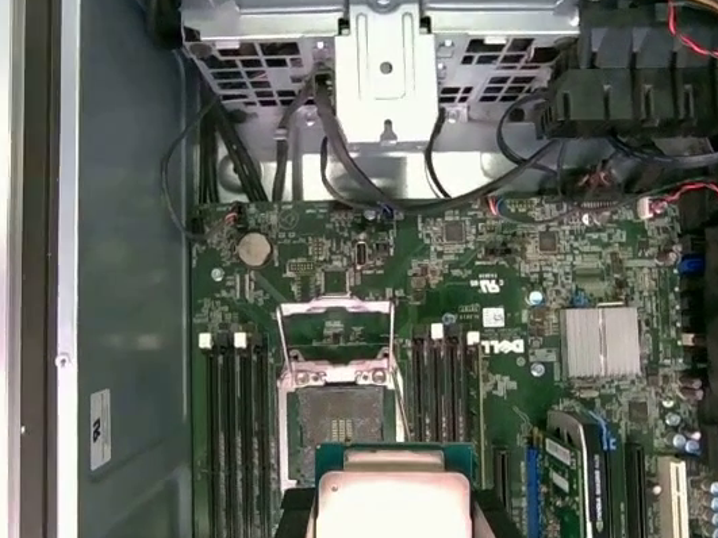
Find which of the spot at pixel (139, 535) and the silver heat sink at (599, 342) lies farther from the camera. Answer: the silver heat sink at (599, 342)
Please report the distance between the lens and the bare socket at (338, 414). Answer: About 0.320 m.
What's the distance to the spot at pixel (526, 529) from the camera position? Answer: It's about 0.317 m away.
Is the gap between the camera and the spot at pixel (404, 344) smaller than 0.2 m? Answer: nope
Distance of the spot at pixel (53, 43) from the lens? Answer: That's 0.187 m.
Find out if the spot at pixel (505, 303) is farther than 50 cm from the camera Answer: nope
